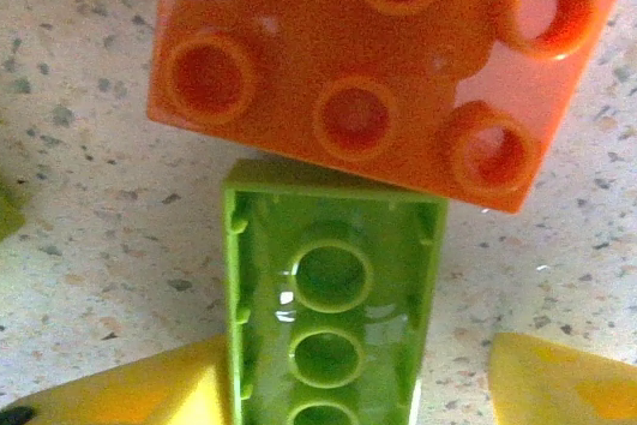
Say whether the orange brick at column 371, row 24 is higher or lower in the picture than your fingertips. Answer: Higher.
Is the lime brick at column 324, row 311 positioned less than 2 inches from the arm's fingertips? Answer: Yes.
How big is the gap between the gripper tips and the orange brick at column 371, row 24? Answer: 2.6 inches.
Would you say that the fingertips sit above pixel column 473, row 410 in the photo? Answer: Yes.
